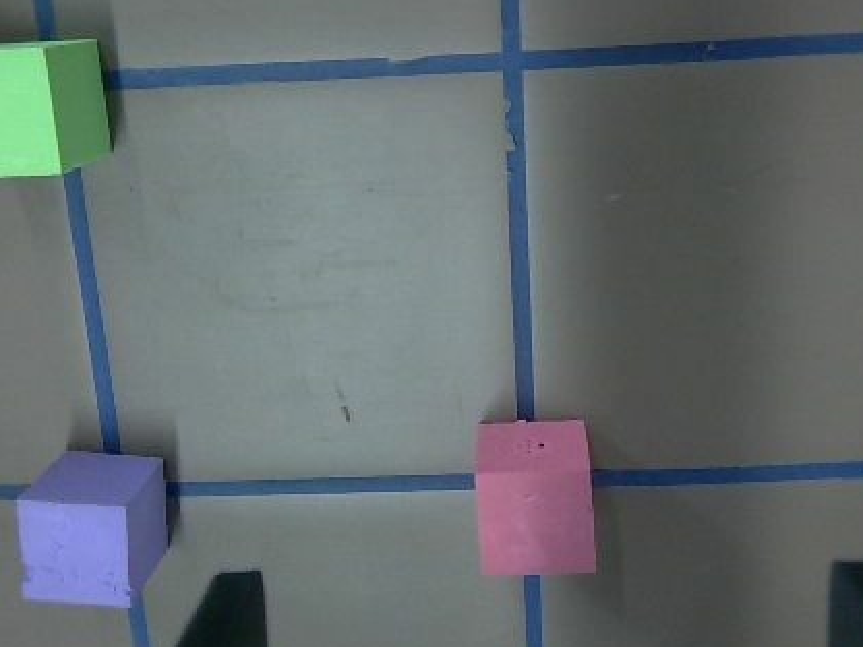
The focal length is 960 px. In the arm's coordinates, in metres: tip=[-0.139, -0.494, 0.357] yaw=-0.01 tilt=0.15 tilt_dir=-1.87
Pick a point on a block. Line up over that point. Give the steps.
Block: at (13, 108)
Going straight down, the gripper lands at: (519, 187)
Offset right in the picture ≈ -0.246 m
Offset up in the picture ≈ 0.048 m
Picture right, in the arm's axes = (cos(yaw), sin(yaw)) = (cos(-0.01), sin(-0.01)) = (1.000, -0.010)
Picture up, in the arm's axes = (-sin(yaw), cos(yaw)) = (0.010, 1.000)
Move = offset right × picture right + offset up × picture up = -0.246 × (1.000, -0.010) + 0.048 × (0.010, 1.000) = (-0.246, 0.050) m
New position = tip + move = (-0.139, -0.494) + (-0.246, 0.050) = (-0.385, -0.444) m
Distance to move = √((-0.246)² + 0.050²) = 0.251 m
Already lined up (within 0.02 m)? 0.251 ≥ 0.02, so no
